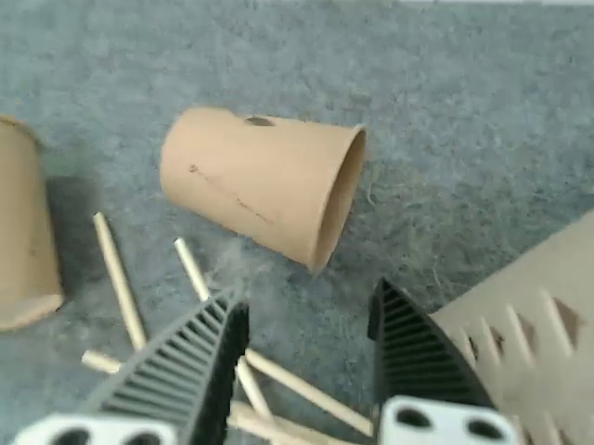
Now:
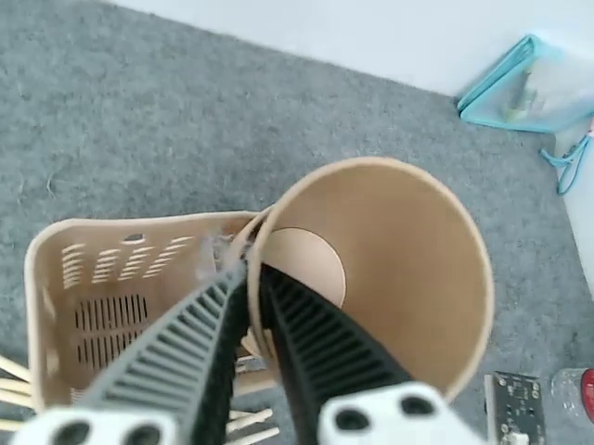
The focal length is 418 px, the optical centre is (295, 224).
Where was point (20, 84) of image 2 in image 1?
[323, 95]
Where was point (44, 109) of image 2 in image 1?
[348, 116]
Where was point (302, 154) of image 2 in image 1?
out of view
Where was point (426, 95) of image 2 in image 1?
out of view
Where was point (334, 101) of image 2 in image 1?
out of view
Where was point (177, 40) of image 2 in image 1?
[472, 17]
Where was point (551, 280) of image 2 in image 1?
out of view
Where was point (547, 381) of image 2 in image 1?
out of view
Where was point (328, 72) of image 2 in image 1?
out of view
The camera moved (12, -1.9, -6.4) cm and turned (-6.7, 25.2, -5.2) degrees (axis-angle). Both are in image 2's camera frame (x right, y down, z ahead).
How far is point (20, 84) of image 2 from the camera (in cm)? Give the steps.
In image 1: (323, 95)
Lens distortion: small
With the camera's turn undone = (323, 95) rotated by (6.7, -25.2, 5.2) degrees = (144, 22)
Disparity in x = 144 - 20 = 124 px
Pixels from centre = 144 - 295 = -151 px
Depth = (focal length · move right - pixels from centre · move ahead) / disparity = (418 · 12 - (-151) · (-6.4)) / 124 = (5016 - 966.4) / 124 = 4049.6 / 124 = 32.7 cm
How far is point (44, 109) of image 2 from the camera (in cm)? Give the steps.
In image 1: (348, 116)
Lens distortion: small
With the camera's turn undone = (348, 116) rotated by (6.7, -25.2, 5.2) degrees = (171, 53)
Disparity in x = 171 - 44 = 127 px
Pixels from centre = 171 - 295 = -124 px
Depth = (focal length · move right - pixels from centre · move ahead) / disparity = (418 · 12 - (-124) · (-6.4)) / 127 = (5016 - 793.6) / 127 = 4222.4 / 127 = 33.2 cm
